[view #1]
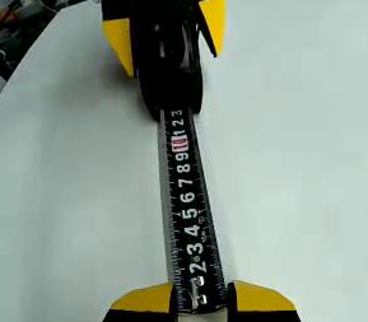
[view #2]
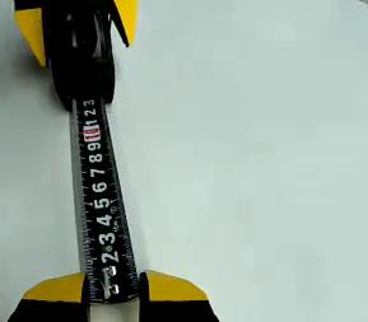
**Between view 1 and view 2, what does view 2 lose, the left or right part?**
Left

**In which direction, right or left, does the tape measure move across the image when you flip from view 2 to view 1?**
Right

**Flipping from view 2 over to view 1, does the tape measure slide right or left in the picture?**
Right

